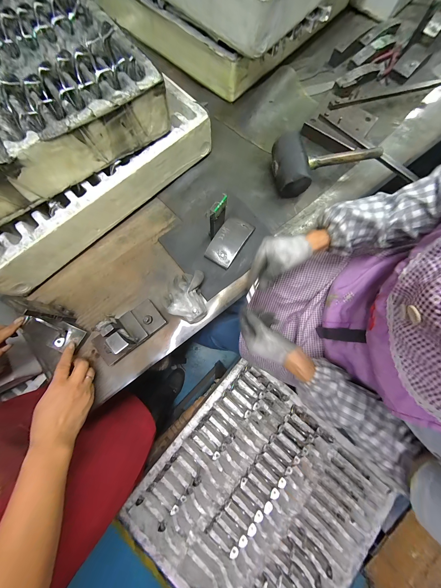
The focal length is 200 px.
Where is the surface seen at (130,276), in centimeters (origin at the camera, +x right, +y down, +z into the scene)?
(-19.2, -3.7, 42.6)

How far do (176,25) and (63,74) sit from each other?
329mm

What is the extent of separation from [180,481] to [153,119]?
87.3 centimetres

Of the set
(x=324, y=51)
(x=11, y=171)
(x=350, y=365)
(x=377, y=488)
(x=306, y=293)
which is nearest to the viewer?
(x=11, y=171)

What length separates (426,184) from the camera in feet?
0.991

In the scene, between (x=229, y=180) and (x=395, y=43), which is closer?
(x=229, y=180)

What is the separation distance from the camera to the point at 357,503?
54.2 cm

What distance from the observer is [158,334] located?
404 mm

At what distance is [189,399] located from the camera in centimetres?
109.0

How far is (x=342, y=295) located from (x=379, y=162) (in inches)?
13.64

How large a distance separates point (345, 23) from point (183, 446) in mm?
1411

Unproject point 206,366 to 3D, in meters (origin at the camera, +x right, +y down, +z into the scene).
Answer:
(-0.081, 0.416, 1.143)

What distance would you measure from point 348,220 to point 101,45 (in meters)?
0.536

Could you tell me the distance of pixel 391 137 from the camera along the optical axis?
1.731 ft

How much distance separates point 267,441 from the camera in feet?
1.857

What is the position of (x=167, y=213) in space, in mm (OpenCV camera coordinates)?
(-123, -187, 464)

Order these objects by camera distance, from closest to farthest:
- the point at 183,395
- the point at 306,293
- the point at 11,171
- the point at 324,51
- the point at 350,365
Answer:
the point at 11,171, the point at 350,365, the point at 306,293, the point at 324,51, the point at 183,395

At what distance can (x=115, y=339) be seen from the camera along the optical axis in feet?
1.081

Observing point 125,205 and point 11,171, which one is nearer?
point 11,171

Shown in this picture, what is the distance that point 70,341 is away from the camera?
37.1 cm

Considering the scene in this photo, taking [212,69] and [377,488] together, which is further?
[377,488]

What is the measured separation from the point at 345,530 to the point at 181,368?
83.7cm

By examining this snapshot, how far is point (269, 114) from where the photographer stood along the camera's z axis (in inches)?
20.31
